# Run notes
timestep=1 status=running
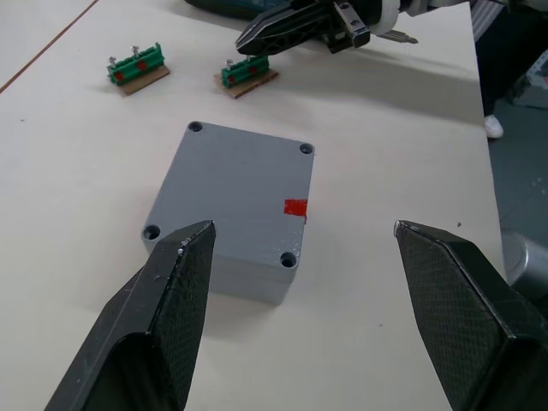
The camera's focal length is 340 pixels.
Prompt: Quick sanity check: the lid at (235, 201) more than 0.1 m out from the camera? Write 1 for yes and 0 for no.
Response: 1

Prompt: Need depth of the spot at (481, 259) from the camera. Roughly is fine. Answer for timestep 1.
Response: 0.07 m from the camera.

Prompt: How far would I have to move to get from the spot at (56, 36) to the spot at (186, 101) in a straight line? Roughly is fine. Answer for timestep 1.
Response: Just about 0.15 m.

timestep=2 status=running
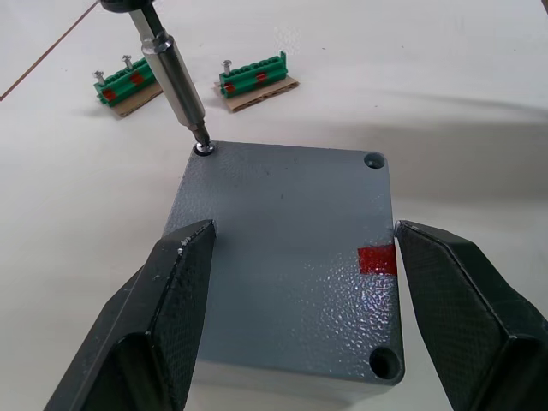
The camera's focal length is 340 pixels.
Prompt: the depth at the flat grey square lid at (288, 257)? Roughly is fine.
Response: The camera is 0.09 m from the flat grey square lid at (288, 257).

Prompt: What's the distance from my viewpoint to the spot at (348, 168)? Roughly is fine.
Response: 0.11 m, roughly.

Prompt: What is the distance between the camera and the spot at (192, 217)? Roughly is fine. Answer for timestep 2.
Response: 0.10 m.

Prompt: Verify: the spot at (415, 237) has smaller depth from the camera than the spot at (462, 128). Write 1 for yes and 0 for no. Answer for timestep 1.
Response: 1

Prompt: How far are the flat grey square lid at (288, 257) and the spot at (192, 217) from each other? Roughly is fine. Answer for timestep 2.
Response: Just about 0.03 m.

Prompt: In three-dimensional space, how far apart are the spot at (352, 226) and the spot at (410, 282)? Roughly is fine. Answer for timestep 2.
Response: Close to 0.02 m.

